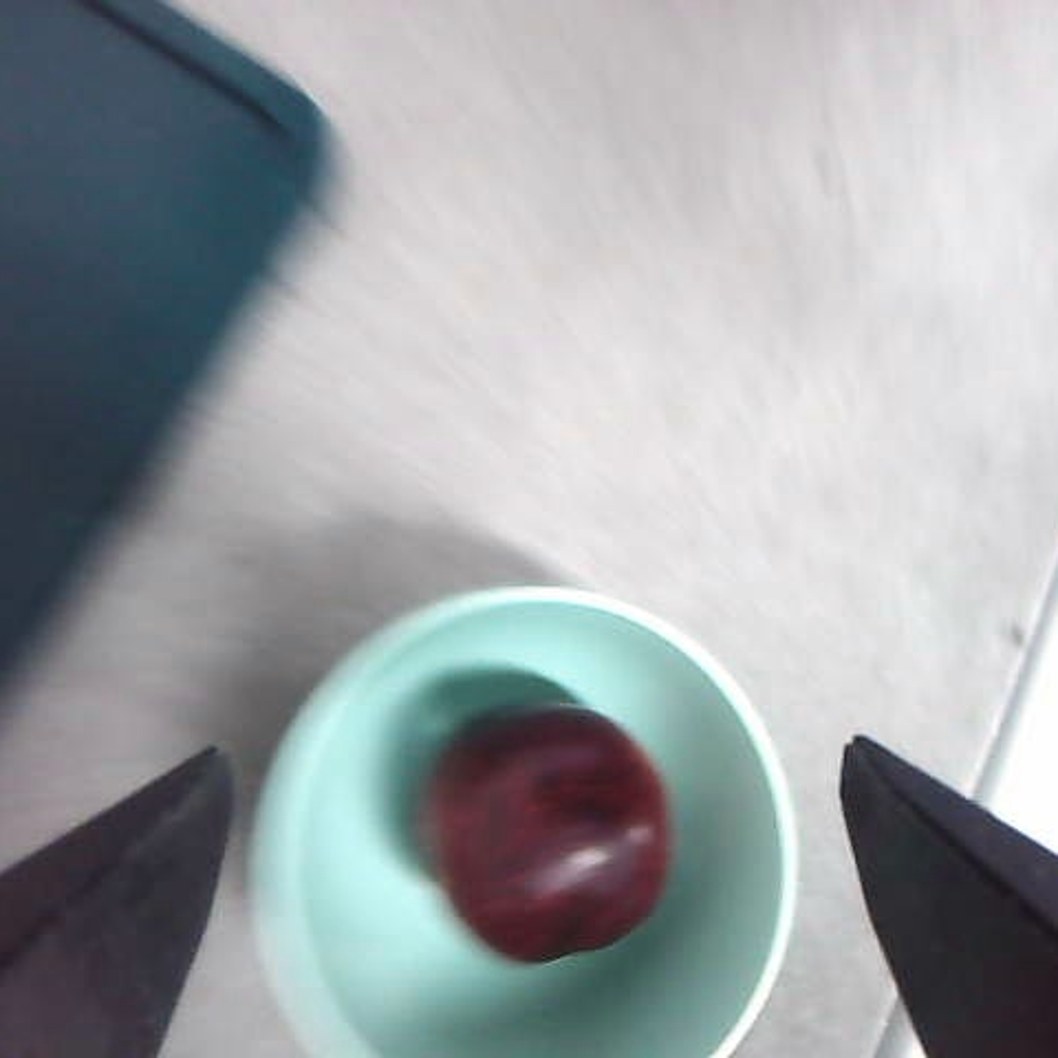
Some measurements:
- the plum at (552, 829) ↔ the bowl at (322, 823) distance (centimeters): 5.8
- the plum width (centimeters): 5.6
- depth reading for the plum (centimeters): 22.5
